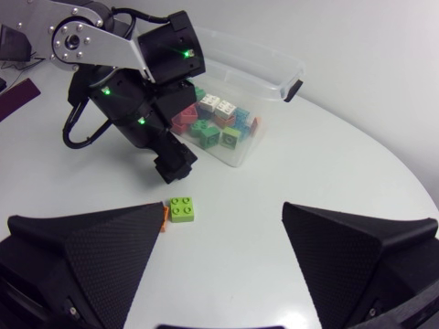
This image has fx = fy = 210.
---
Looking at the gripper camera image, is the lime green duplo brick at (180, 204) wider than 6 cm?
no
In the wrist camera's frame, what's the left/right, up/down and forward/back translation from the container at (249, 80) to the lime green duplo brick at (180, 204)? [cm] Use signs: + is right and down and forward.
-9.1, 15.8, 4.7
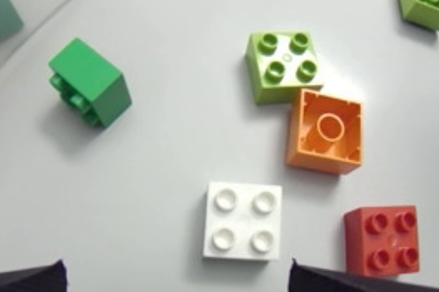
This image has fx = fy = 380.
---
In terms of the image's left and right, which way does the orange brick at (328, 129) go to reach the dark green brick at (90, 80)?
left
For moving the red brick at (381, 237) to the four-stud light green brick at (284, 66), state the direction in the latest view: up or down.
up
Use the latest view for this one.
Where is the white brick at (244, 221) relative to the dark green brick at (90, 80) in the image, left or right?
right
